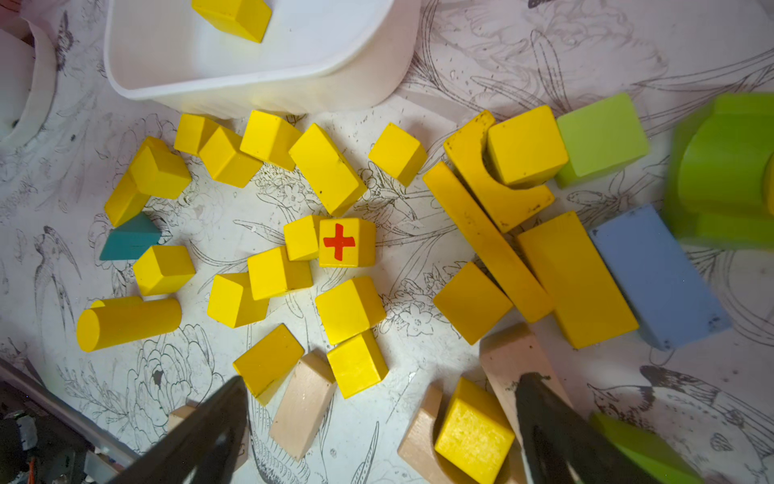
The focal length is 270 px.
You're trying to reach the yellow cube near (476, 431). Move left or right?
Right.
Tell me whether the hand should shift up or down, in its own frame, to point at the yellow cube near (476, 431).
Down.
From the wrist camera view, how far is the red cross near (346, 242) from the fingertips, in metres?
0.091 metres.
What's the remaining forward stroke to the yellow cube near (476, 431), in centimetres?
2.0 centimetres.
